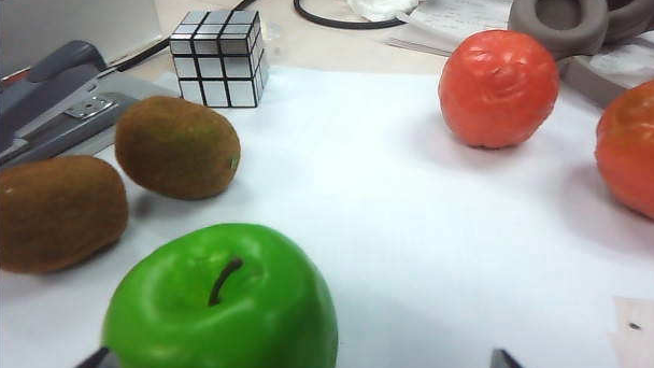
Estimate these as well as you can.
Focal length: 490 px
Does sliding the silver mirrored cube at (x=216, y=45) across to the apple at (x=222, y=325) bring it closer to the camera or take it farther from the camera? Closer
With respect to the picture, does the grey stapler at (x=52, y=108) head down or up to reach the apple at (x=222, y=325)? Down
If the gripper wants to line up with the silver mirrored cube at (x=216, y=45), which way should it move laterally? Left
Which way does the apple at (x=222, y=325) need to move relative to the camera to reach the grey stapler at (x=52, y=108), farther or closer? Farther
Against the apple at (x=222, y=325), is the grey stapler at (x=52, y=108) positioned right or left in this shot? Left
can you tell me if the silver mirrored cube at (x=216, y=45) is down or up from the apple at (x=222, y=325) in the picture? Up
